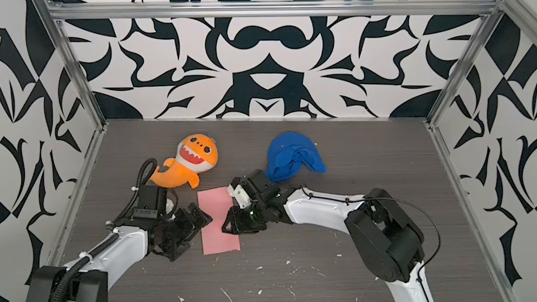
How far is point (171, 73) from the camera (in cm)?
114.6
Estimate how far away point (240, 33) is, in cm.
103.8
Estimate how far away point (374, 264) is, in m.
0.575
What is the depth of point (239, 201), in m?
0.903
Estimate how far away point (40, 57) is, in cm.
96.9
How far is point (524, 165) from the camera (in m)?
0.875
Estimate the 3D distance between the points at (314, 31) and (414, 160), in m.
0.526
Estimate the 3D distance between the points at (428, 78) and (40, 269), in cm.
118.3
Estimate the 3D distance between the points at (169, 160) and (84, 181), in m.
0.292
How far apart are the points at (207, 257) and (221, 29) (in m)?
0.646
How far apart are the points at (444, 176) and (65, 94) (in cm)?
120.9
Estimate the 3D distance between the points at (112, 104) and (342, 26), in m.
0.802
